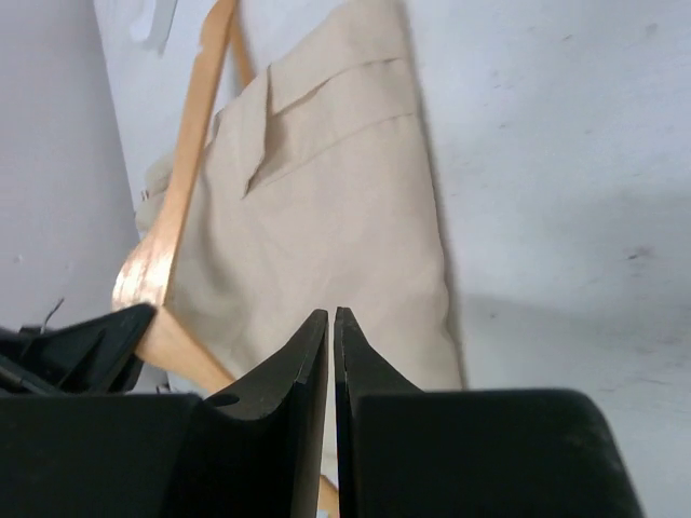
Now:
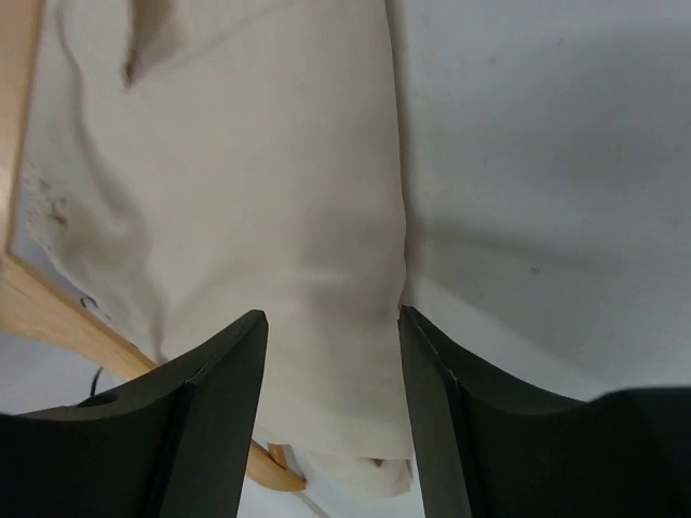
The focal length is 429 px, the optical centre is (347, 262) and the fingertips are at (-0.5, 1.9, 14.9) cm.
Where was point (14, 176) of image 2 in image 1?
[172, 264]
